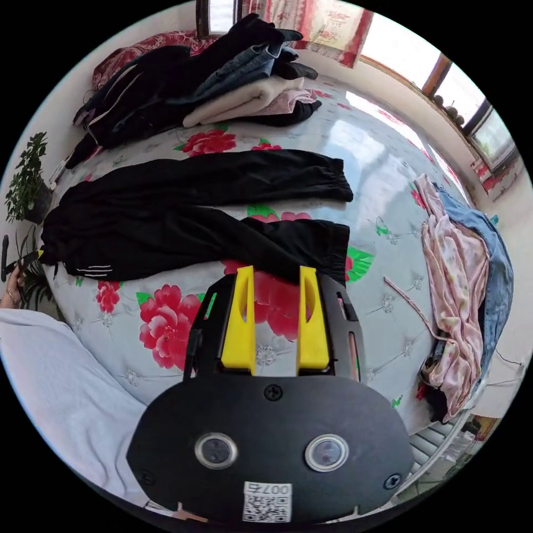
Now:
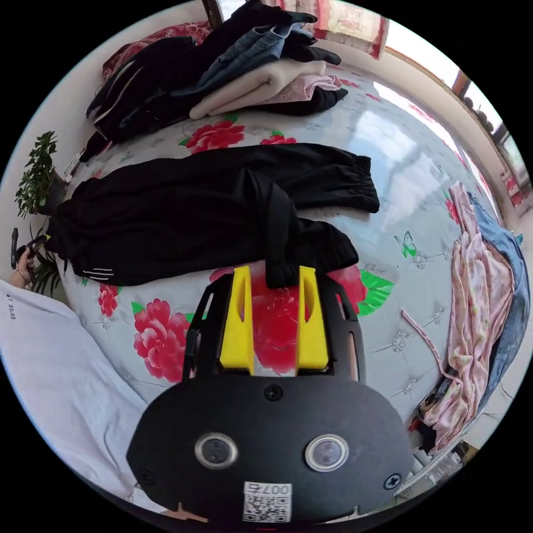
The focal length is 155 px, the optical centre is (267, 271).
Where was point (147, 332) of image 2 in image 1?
[155, 321]
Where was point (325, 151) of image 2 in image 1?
[305, 155]
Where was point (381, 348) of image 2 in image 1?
[373, 310]
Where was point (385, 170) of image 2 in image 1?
[356, 169]
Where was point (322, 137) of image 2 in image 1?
[300, 144]
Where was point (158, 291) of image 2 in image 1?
[166, 278]
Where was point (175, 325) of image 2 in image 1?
[187, 307]
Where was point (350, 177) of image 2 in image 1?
[328, 176]
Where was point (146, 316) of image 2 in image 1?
[154, 304]
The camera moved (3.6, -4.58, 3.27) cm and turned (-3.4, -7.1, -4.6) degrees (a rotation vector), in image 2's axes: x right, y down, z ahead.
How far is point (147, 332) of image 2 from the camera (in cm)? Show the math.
Match in image 1: (155, 321)
Lens distortion: too large to triangulate
Depth ~ 19.7 cm
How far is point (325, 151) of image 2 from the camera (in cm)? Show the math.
Match in image 1: (305, 155)
Lens distortion: too large to triangulate
Depth ~ 21.8 cm
